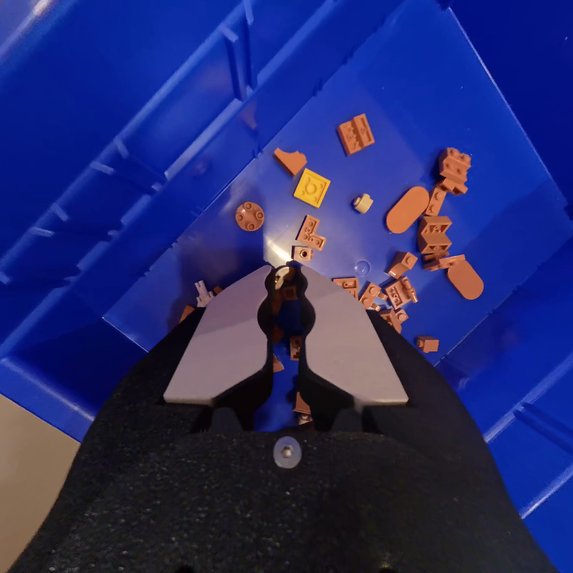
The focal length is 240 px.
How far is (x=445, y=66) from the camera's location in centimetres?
13.7

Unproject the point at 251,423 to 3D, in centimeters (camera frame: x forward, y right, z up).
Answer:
(15.7, -2.3, -9.0)

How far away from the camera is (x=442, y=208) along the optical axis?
152 millimetres

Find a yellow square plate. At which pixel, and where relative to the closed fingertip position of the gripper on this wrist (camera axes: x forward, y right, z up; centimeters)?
(311,187), offset (-0.7, 1.5, 4.7)

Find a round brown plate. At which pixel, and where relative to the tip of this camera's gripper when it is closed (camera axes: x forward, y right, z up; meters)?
(249, 216), offset (-0.008, -0.021, 0.030)

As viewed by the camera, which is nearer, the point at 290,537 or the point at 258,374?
the point at 290,537

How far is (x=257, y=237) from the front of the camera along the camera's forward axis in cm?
14.1

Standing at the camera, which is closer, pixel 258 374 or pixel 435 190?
pixel 258 374

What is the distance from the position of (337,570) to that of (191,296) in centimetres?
13.0

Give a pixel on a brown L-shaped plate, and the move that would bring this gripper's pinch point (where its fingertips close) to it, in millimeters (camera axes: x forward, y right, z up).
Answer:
(311, 234), offset (-4, 15, 21)

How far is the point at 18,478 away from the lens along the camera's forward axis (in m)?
0.153

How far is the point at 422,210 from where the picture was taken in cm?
14.7

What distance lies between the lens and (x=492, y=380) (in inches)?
5.58

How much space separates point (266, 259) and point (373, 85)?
11.4cm

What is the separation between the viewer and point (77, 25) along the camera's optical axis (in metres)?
0.040

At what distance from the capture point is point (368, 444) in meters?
0.051

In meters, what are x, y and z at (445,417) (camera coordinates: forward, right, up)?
(0.060, 0.040, -0.033)

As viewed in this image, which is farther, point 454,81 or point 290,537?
point 454,81

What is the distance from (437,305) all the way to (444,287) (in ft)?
0.043

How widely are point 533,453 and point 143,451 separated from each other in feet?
0.530
